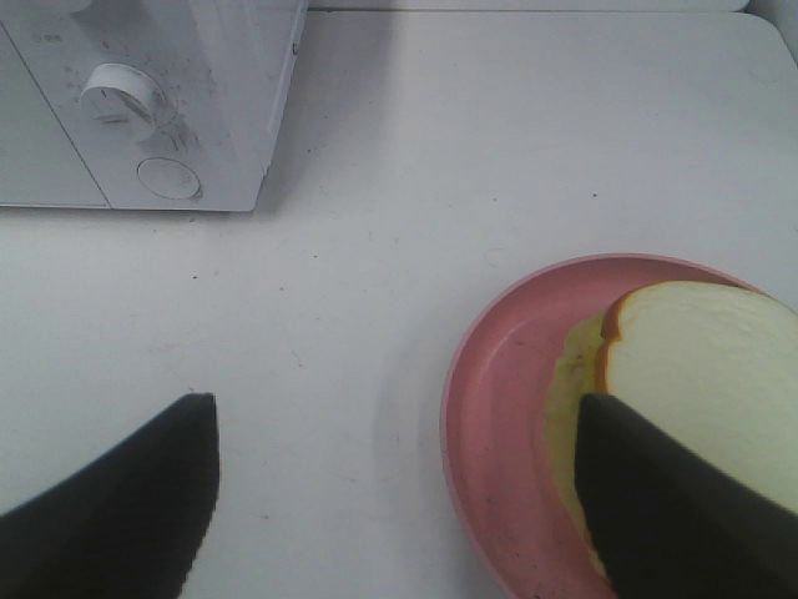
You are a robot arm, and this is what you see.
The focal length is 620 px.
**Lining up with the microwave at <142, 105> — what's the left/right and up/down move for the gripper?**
Go 0.121 m to the left and 0.040 m up.

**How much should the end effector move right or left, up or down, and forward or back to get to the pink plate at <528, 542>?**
To get to the pink plate: 0.063 m to the right, 0.149 m down and 0.127 m forward.

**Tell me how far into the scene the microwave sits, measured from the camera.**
Somewhere near 0.307 m.

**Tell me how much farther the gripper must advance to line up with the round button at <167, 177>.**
Roughly 0.270 m ahead of the tips.

